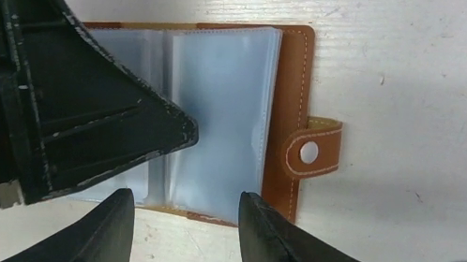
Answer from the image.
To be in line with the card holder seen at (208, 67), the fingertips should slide 1.1 centimeters right.
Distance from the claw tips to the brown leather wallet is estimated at 6.9 centimeters.
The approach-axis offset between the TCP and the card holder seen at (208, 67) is 7.9 centimeters.
